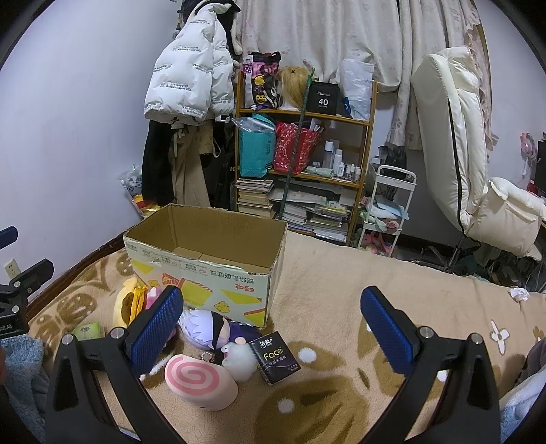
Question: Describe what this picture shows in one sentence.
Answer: Black and blue gripper fingers reach over a brown patterned blanket with plush toys, a black pack and an open cardboard box on it, in a room with hanging coats, a cluttered shelf, a small white cart and a white padded chair.

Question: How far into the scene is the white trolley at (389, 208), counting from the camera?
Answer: The z-distance from the camera to the white trolley at (389, 208) is 0.911 meters.

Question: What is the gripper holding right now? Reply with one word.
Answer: Nothing

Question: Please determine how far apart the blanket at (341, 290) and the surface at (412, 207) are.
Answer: The vector from the blanket at (341, 290) to the surface at (412, 207) has a length of 1.162 meters.

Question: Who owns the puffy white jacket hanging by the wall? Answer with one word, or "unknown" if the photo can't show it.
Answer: Unknown

